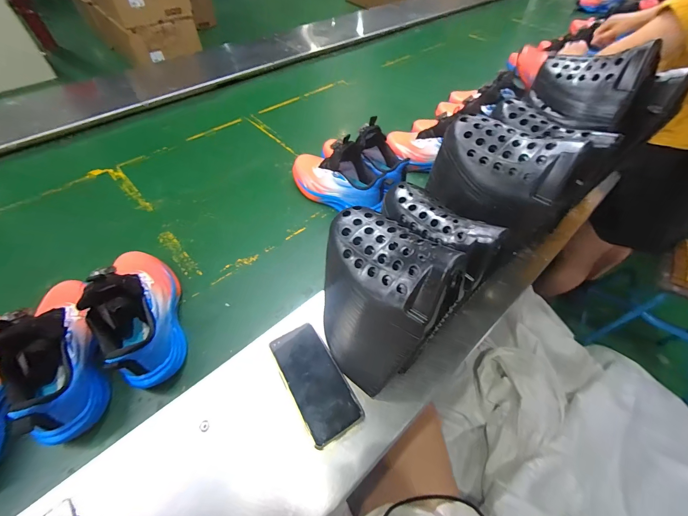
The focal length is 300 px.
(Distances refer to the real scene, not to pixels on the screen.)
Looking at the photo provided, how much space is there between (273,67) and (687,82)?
3.656 ft

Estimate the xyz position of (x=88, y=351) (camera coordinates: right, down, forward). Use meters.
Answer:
(-0.358, 0.130, 0.434)

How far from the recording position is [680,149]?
2.168 ft

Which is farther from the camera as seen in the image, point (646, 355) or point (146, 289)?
point (646, 355)

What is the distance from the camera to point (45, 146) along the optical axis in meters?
0.79

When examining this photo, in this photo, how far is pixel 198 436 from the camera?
40.1 centimetres

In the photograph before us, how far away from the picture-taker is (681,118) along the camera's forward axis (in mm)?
644

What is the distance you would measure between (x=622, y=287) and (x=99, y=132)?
176.2 cm

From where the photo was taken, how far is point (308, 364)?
43.7cm

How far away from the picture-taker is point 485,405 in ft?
2.62

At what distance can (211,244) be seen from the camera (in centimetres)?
62.1

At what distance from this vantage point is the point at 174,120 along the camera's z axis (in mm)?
983

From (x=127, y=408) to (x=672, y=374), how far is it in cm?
182.1

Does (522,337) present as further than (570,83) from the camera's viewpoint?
Yes

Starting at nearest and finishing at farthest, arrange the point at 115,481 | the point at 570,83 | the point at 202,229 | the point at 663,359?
the point at 115,481 → the point at 570,83 → the point at 202,229 → the point at 663,359

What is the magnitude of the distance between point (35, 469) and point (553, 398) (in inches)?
39.54

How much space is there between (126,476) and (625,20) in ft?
5.02

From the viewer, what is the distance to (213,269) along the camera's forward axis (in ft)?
1.88

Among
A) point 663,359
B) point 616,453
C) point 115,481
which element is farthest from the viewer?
point 663,359

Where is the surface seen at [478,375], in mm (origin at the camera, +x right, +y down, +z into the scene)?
(368, 323, 827)

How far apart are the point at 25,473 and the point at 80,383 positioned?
13.9 centimetres

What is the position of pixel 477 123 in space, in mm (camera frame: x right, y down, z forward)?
(164, -164, 370)

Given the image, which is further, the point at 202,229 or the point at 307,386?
the point at 202,229
